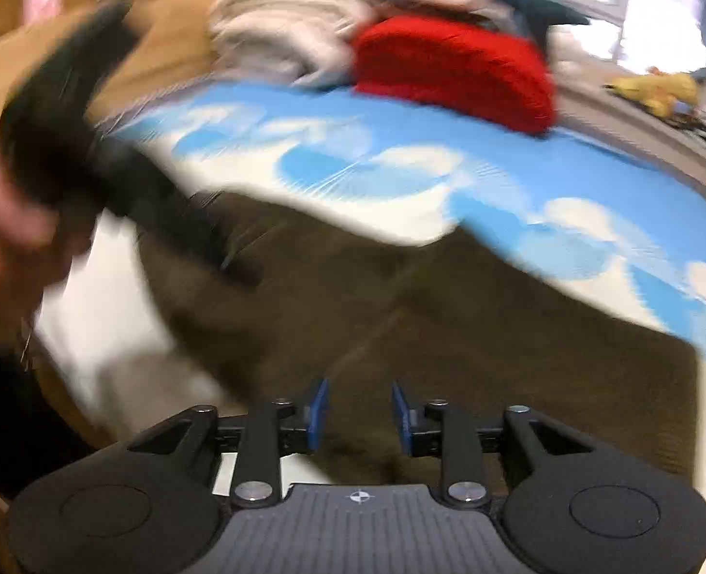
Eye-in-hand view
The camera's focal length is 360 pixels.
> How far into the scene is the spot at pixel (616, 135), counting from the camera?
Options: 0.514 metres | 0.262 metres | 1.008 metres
1.008 metres
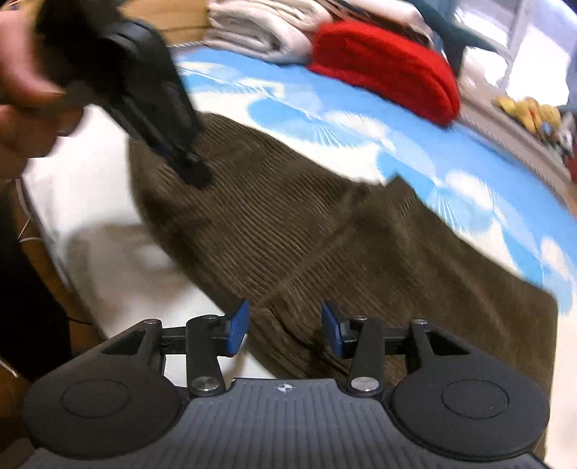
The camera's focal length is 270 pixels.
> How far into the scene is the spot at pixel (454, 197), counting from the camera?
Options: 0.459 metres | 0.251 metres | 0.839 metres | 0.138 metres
0.459 metres
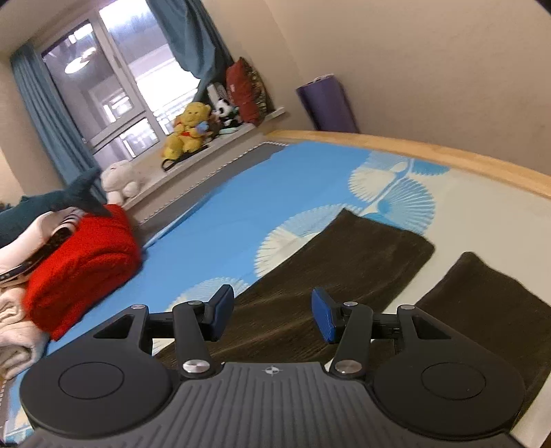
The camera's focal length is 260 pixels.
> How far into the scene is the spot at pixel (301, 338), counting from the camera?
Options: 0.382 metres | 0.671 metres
0.382 metres
